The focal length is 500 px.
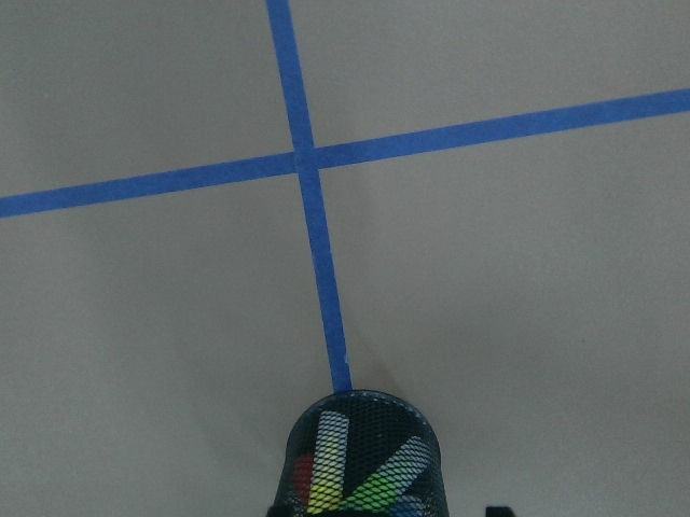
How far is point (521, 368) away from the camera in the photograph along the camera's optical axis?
25.3 centimetres

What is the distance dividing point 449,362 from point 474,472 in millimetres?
65

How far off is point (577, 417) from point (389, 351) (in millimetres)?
103

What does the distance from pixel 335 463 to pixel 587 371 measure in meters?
0.134

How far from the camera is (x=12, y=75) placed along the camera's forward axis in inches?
9.30

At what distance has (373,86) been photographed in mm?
227

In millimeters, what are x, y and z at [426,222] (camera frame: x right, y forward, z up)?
(39, 239, 17)

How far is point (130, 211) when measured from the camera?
0.811ft

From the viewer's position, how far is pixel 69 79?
23.5 centimetres

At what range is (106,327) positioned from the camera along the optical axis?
26.2 centimetres

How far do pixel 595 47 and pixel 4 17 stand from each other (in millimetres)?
270

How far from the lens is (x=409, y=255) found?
244mm

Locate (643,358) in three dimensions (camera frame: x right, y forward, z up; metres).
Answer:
(0.149, 0.248, -0.051)

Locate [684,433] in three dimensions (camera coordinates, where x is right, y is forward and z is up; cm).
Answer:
(17.5, 25.5, -9.1)

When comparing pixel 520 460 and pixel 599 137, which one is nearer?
pixel 599 137

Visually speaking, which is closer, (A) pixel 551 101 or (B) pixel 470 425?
(A) pixel 551 101

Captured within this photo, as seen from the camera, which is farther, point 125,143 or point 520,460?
point 520,460

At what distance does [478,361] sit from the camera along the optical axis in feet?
0.831

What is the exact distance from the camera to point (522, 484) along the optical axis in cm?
26.7

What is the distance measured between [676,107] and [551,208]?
0.225 ft

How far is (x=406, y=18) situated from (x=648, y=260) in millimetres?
160
